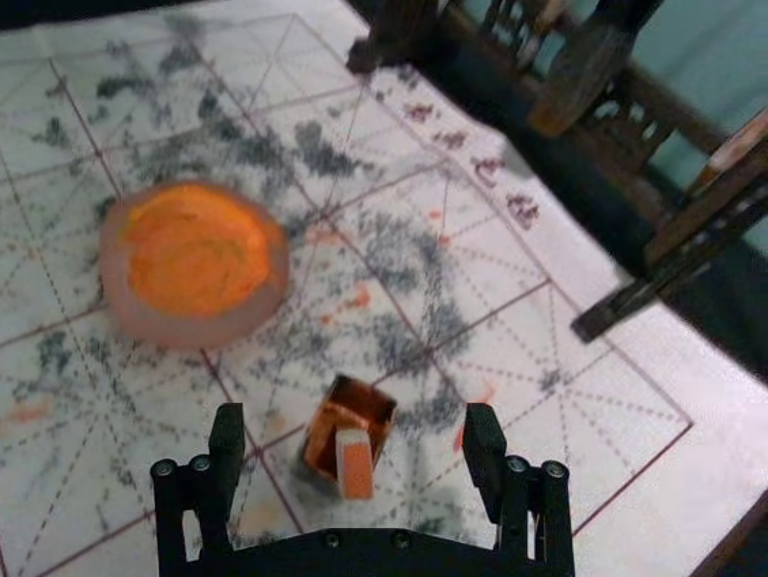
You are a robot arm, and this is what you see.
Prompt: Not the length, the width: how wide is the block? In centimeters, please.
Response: 1.1

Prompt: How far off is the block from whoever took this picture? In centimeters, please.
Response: 16.6

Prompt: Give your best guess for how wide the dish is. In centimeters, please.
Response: 9.2

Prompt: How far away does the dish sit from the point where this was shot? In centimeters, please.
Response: 24.9

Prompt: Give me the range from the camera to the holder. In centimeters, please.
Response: 20.8

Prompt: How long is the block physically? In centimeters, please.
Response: 2.2

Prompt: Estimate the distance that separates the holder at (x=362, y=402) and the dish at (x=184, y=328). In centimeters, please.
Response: 9.3

